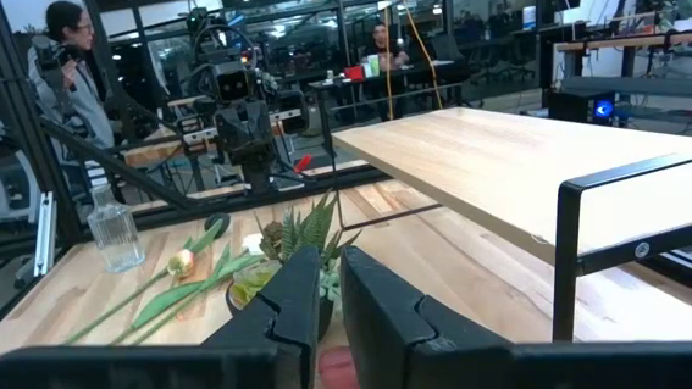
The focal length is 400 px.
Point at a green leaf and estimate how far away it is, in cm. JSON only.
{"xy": [164, 300], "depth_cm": 48.2}
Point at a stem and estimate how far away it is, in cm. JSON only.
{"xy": [161, 274], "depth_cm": 55.1}
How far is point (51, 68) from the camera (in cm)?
152.7
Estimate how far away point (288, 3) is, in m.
3.906
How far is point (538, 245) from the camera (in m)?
0.196
